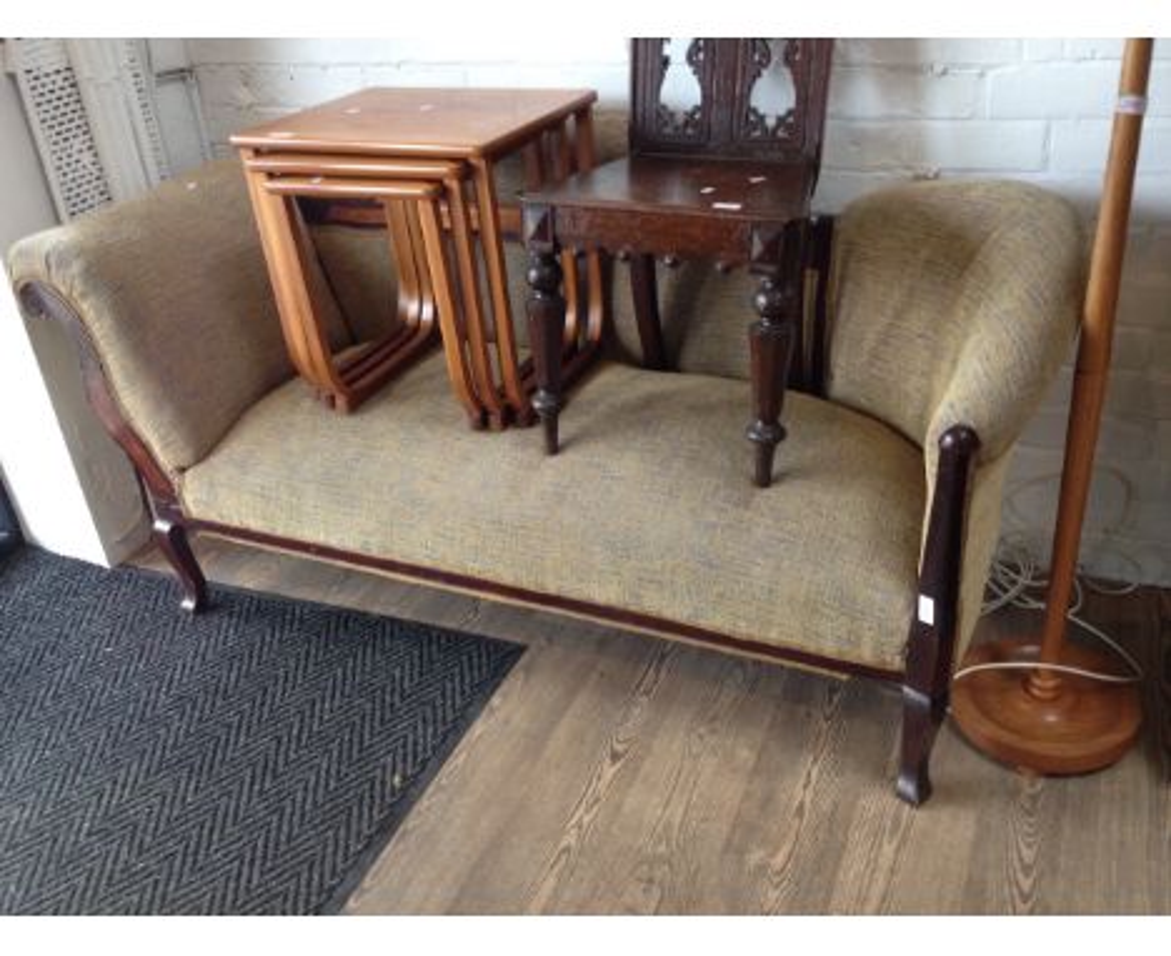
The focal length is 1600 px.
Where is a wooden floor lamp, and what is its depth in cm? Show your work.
Position in the image: (997, 671)
Opposite edges: (1037, 767), (1137, 41)
Apparent size = √((1137 - 1037)² + (767 - 41)²) = 733 px
Physical size ≈ 121.9 cm
Distance from the camera = focal length · physical size / apparent size = 1600 · 121.9 / 733 = 266.1 cm
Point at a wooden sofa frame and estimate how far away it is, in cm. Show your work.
Position in the image: (927, 609)
Opposite edges: (101, 421), (957, 609)
Apparent size = √((957 - 101)² + (609 - 421)²) = 876 px
Physical size ≈ 134.3 cm
Distance from the camera = focal length · physical size / apparent size = 1600 · 134.3 / 876 = 245.3 cm
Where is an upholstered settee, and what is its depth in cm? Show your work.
Position in the image: (626, 426)
Opposite edges: (26, 314), (1002, 464)
Apparent size = √((1002 - 26)² + (464 - 314)²) = 987 px
Physical size ≈ 167.6 cm
Distance from the camera = focal length · physical size / apparent size = 1600 · 167.6 / 987 = 271.7 cm
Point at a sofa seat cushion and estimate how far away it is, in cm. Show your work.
Position in the image: (601, 501)
Opposite edges: (196, 466), (917, 541)
Apparent size = √((917 - 196)² + (541 - 466)²) = 725 px
Physical size ≈ 120.8 cm
Distance from the camera = focal length · physical size / apparent size = 1600 · 120.8 / 725 = 266.6 cm
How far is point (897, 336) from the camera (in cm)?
274.0
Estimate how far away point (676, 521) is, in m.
2.573
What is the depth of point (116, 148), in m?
3.248
